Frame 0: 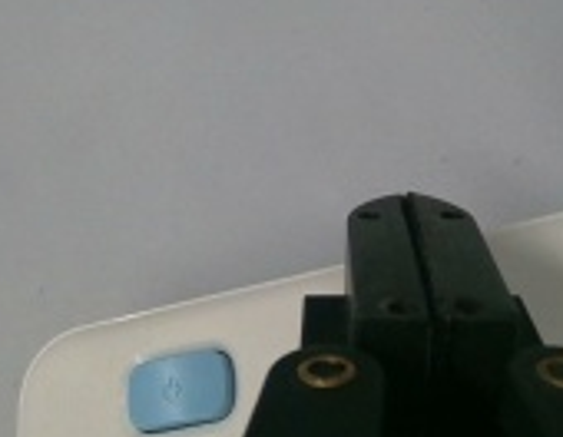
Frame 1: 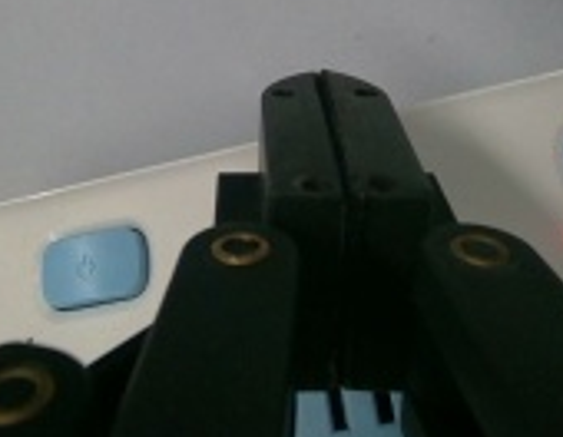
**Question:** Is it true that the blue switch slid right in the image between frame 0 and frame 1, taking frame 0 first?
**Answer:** No.

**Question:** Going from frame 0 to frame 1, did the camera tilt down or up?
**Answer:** Down.

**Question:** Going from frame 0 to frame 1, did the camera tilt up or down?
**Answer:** Down.

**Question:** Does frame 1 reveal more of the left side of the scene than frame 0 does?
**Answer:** No.

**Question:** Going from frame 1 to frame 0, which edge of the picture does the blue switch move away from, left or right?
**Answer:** Left.

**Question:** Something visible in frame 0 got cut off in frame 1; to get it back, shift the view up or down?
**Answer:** Up.

